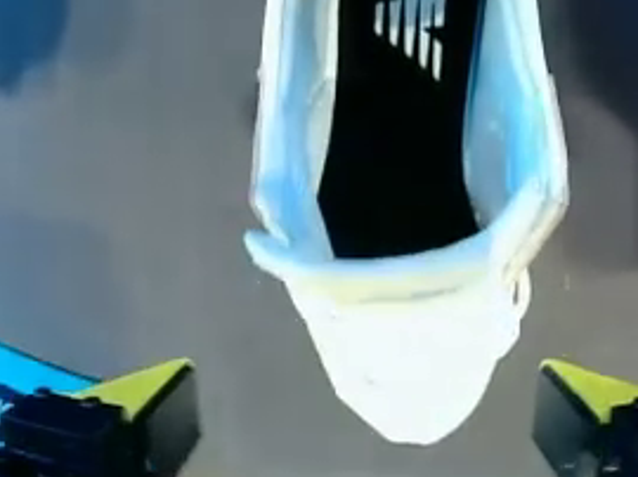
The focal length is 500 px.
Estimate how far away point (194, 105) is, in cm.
25.6
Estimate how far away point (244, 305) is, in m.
0.292
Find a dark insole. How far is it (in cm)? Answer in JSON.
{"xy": [391, 192], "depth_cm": 21.9}
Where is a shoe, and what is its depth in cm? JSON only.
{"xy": [407, 142], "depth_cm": 20.9}
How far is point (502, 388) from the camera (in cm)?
28.6
